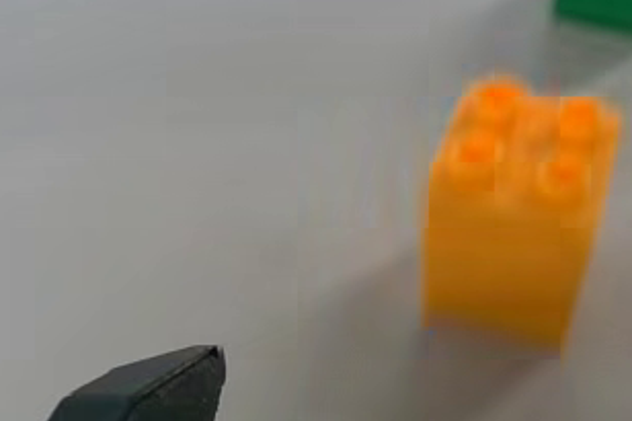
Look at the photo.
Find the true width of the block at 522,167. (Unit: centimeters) 3.2
